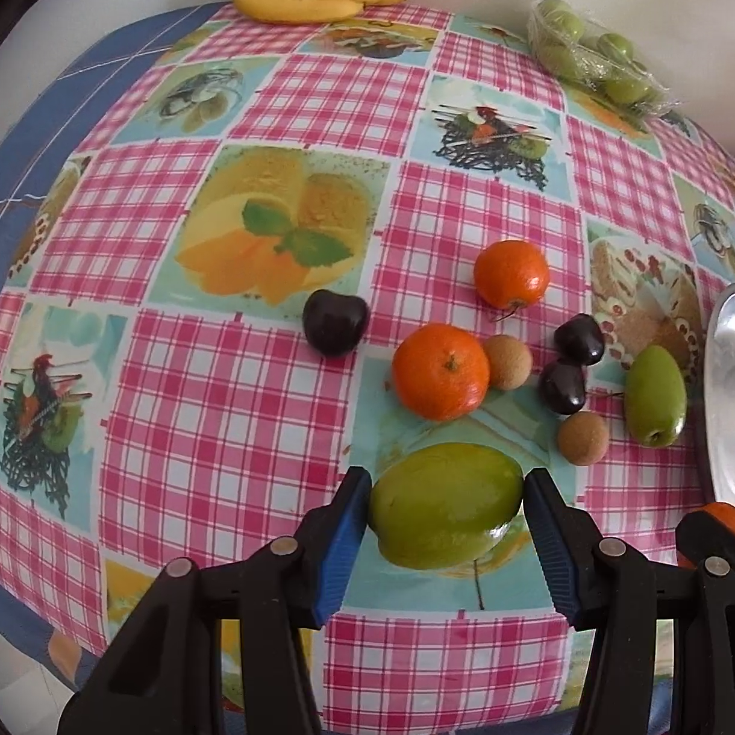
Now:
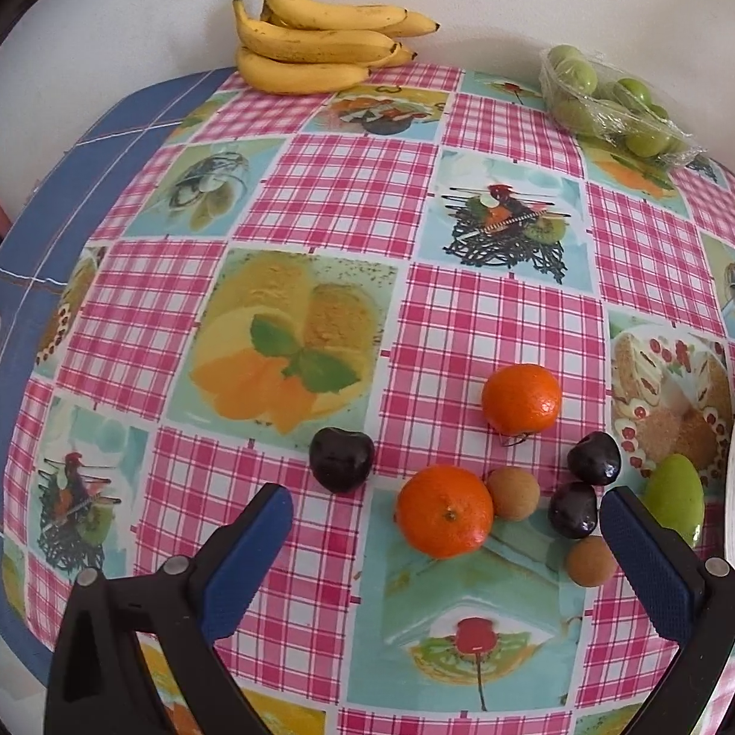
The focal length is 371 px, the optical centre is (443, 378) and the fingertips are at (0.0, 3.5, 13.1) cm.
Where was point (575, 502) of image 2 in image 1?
[564, 377]
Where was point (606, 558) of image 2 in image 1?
[600, 430]
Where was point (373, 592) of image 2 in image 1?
[363, 468]
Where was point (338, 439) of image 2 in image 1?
[333, 301]
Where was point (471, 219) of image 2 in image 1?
[459, 131]
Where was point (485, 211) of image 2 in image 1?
[473, 126]
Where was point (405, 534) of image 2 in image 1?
[400, 394]
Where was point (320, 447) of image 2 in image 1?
[315, 309]
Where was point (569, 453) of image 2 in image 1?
[554, 333]
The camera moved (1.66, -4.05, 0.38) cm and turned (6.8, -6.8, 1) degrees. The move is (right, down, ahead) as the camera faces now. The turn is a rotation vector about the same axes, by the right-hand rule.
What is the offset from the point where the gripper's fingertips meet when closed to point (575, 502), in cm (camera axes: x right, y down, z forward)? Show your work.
Match in image 1: (564, 377)
Lens distortion: too large to triangulate
Depth by eye ≈ 15.5 cm
Right of the camera ≈ 6.0 cm
Down from the camera ≈ 5.7 cm
Offset = (right, down, depth) − fingertips = (6.0, 5.7, 15.5) − (0.0, 3.5, 13.1) = (6.0, 2.2, 2.4) cm
Between the fingers? no
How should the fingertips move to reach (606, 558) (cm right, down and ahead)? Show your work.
Match in image 1: (600, 430)
Lens distortion: too large to triangulate
Depth by eye ≈ 14.3 cm
Right of the camera ≈ 7.4 cm
Down from the camera ≈ 8.2 cm
Offset = (right, down, depth) − fingertips = (7.4, 8.2, 14.3) − (0.0, 3.5, 13.1) = (7.4, 4.7, 1.2) cm
Between the fingers? no
